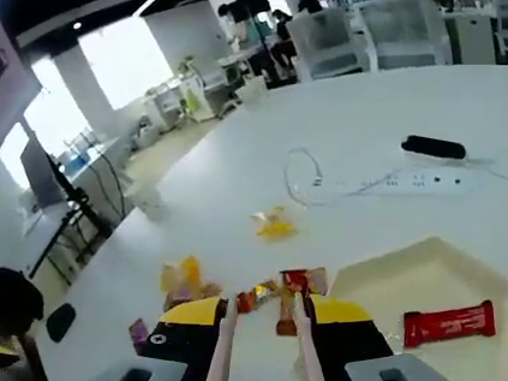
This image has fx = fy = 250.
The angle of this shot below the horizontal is 33 deg.
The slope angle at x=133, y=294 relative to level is 0 deg.
